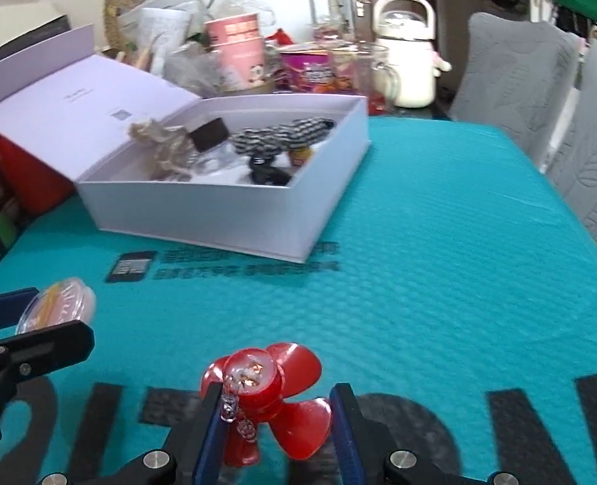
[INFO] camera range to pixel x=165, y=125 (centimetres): 38
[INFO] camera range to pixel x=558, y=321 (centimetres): 17
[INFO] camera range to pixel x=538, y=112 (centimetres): 51
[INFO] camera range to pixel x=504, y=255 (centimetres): 23
